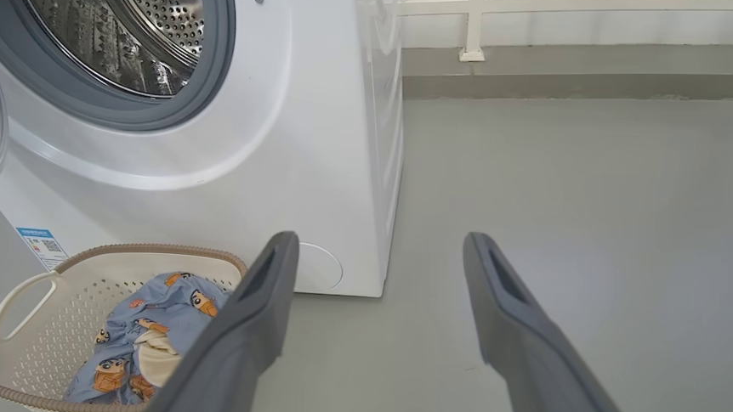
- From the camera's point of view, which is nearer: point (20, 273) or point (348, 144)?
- Point (348, 144) is the nearer one.
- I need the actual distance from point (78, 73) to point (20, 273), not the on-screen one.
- That's roughly 16.6 inches.
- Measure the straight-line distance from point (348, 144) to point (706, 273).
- 21.8 inches
